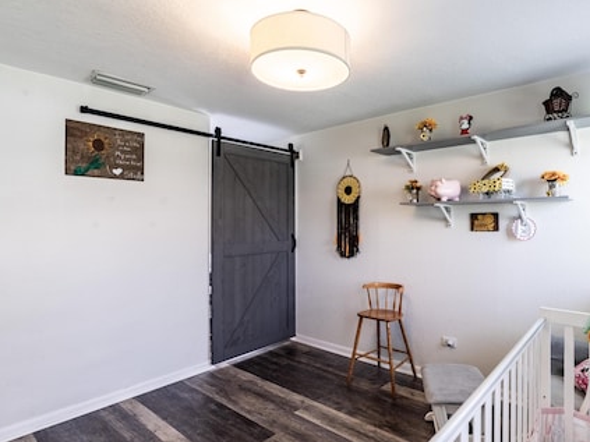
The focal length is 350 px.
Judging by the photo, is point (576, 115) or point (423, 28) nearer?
point (423, 28)

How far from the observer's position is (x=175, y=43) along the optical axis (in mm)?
2092

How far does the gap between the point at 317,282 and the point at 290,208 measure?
3.00 ft

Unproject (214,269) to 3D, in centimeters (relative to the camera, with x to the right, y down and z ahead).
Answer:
(-73, 47, 348)

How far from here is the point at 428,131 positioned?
2796 millimetres

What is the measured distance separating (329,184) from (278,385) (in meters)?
2.05

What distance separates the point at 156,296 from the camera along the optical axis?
3153 millimetres

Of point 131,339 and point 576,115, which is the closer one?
point 576,115

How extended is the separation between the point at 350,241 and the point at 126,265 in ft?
6.54

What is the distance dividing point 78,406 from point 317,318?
2.15 meters

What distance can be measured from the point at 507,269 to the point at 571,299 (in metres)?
0.45

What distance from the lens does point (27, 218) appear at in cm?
260

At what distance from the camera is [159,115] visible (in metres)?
3.18

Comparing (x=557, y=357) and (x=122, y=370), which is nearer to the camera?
(x=557, y=357)

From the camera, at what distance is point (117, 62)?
2.40 metres

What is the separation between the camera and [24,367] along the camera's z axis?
258 centimetres

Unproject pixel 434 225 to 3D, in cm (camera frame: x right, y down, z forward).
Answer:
(125, 4, 292)

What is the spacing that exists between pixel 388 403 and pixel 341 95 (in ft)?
8.06

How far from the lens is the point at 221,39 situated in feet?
6.54

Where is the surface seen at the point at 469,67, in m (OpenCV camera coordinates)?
(1.16, -1.01, 2.16)

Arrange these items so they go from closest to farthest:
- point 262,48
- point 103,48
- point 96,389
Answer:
1. point 262,48
2. point 103,48
3. point 96,389

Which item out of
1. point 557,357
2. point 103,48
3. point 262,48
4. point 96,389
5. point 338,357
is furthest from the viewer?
point 338,357

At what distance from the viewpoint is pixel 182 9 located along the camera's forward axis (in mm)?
1739
